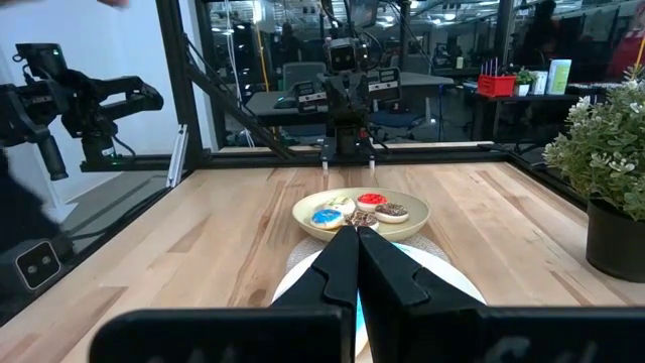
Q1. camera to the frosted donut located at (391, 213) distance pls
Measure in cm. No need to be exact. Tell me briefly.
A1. 48 centimeters.

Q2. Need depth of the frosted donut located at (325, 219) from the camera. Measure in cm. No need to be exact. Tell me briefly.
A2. Close to 46 centimeters.

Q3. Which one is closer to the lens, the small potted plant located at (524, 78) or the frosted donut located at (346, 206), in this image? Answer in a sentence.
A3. That's the frosted donut.

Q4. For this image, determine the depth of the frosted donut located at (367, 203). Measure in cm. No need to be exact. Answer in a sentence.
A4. It's roughly 52 centimeters from the lens.

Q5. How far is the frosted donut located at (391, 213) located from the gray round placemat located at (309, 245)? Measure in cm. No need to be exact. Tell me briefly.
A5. ~13 centimeters

